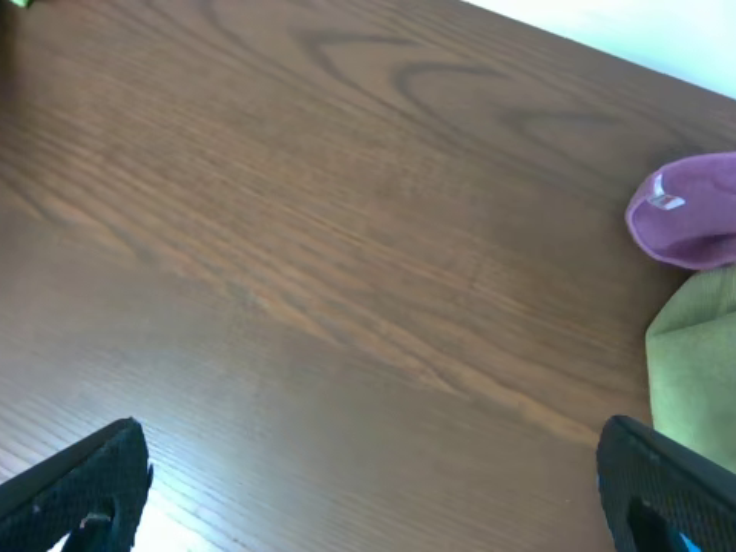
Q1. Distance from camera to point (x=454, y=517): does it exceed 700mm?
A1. no

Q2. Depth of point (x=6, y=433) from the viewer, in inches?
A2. 14.3in

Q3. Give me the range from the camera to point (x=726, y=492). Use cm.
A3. 6.4cm

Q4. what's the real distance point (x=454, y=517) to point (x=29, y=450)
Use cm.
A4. 31.3cm

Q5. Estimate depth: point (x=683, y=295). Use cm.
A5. 39.0cm

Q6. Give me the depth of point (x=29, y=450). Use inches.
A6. 14.2in

